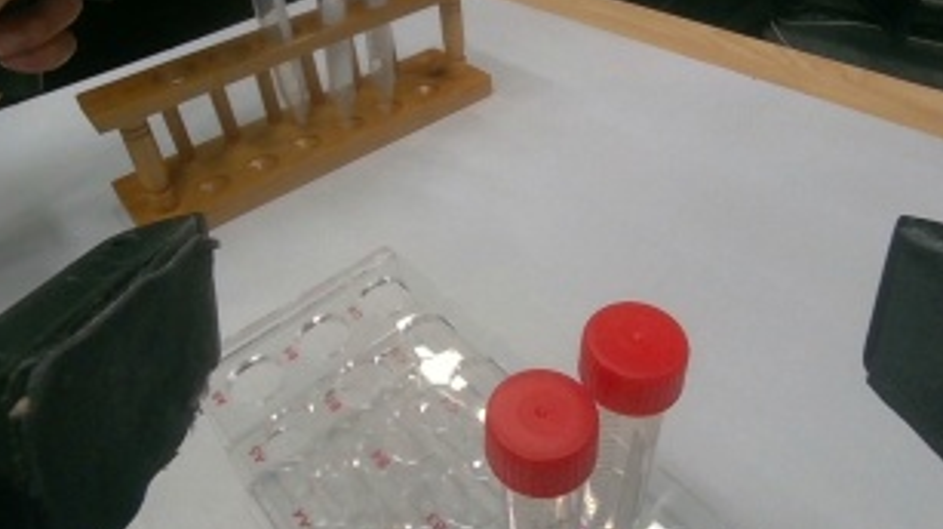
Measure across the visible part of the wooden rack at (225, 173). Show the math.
True size ≈ 21.9 cm
Opposite edges: (133, 164), (463, 46)
Size in the image = √((463 - 133)² + (164 - 46)²) = 350 px
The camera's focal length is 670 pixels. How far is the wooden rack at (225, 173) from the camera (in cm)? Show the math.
Depth = focal length × true size / size in the image = 670 × 21.9 / 350 = 41.9 cm
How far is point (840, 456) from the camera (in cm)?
24.1
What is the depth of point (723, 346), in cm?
28.4
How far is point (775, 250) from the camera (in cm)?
32.6
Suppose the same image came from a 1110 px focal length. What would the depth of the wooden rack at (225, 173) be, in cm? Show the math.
Depth = focal length × true size / size in the image = 1110 × 21.9 / 350 = 69.5 cm
